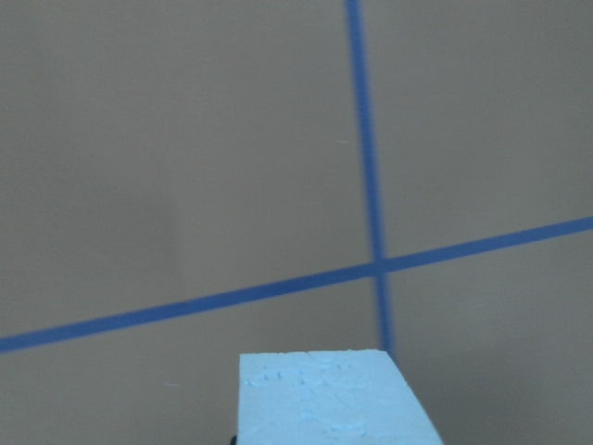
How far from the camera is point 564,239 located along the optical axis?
326 mm

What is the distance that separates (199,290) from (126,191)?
7.9 centimetres

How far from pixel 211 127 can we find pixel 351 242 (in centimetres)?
12.0

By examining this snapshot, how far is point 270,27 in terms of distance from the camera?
10.58 inches

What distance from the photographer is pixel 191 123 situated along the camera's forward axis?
0.269 meters

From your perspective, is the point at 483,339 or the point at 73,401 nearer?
the point at 73,401

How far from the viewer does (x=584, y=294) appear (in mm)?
336

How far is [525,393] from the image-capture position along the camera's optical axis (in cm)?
33.8

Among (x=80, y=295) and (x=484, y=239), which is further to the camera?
(x=484, y=239)

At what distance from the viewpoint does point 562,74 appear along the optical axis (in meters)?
0.307

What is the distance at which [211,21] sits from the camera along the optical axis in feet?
0.862

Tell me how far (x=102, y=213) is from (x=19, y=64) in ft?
0.318

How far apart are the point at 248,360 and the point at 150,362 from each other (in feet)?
0.542

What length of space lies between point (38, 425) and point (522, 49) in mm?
413

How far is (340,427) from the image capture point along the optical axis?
11.4 centimetres

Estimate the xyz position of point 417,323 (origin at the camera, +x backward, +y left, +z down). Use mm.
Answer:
(-314, -88, 72)

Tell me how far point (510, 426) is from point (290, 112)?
298 millimetres

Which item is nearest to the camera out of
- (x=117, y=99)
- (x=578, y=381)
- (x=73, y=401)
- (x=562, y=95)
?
(x=117, y=99)

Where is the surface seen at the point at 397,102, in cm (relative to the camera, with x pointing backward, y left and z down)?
(-28.9, -6.7, -8.2)

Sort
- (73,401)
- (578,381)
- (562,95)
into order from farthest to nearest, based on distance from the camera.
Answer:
(578,381)
(562,95)
(73,401)

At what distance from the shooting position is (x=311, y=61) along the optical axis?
276 millimetres

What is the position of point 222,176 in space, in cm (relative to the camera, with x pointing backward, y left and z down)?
(-27.7, 4.7, -3.1)

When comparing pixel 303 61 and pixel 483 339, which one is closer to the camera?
pixel 303 61
